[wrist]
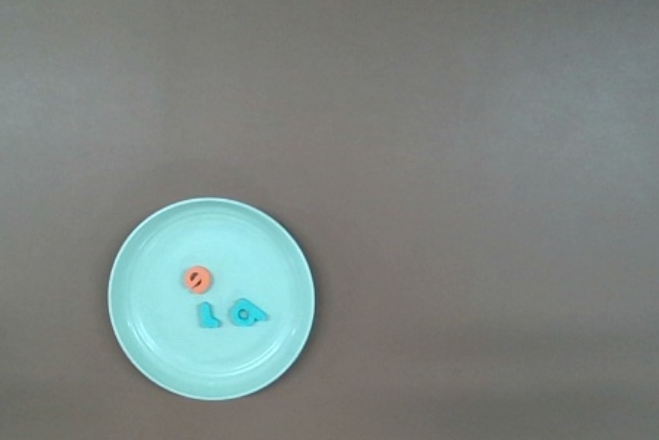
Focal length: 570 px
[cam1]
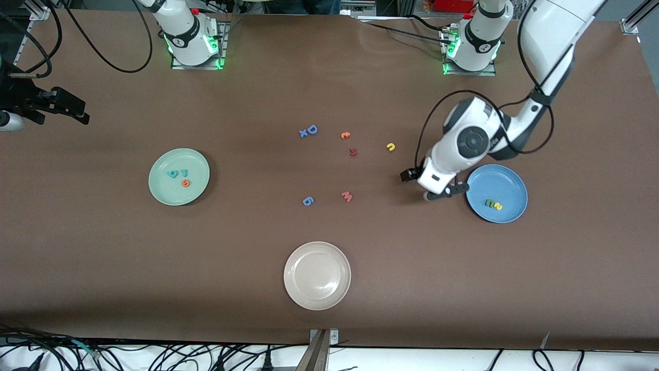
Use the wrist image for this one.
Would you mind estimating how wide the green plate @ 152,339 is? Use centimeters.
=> Approx. 19.9 centimetres
